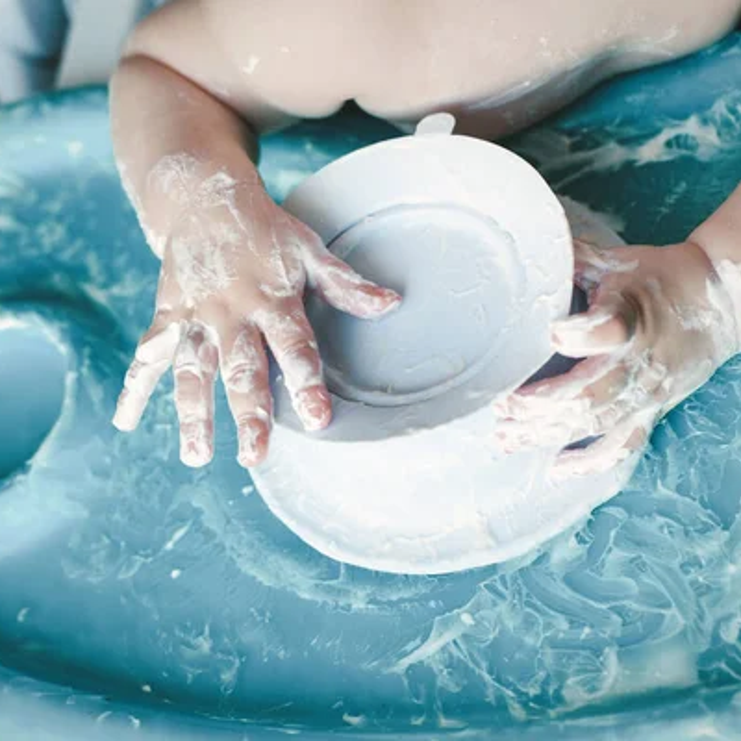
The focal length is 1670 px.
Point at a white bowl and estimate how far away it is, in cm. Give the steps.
Pixel: (428, 360)
Endpoints: (406, 571), (451, 119)
Span in pixels = √((451 − 406)² + (571 − 119)²) = 454 px
True span ≈ 17.5 cm
Depth = focal length × true span / span in pixels = 1670 × 17.5 / 454 = 64.4 cm
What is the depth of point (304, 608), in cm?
65.6
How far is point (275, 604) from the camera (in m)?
0.661
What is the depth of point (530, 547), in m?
0.641
